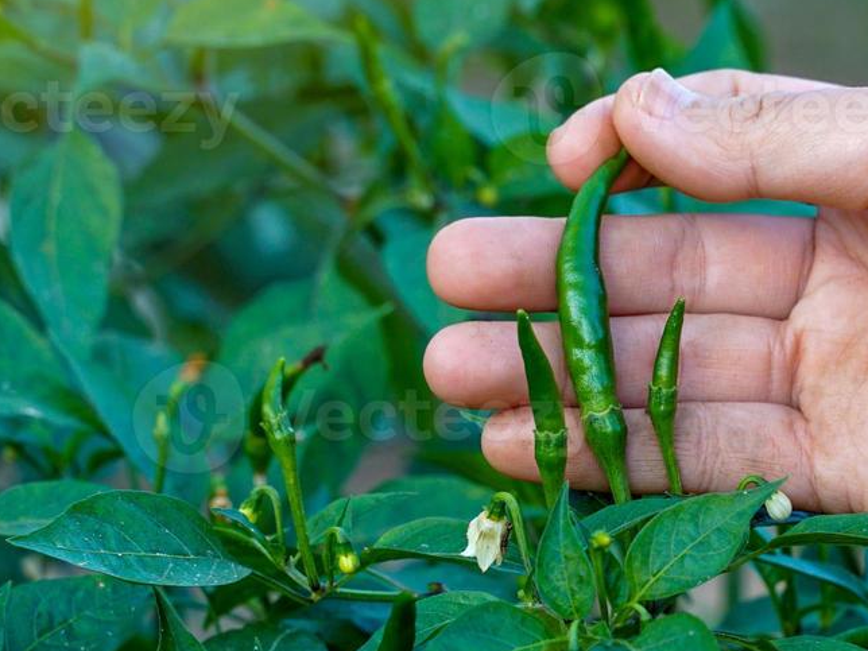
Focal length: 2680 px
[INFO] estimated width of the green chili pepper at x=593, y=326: 1cm
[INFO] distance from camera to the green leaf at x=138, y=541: 50cm
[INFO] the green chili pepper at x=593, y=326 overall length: 7cm
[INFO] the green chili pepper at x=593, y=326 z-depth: 56cm
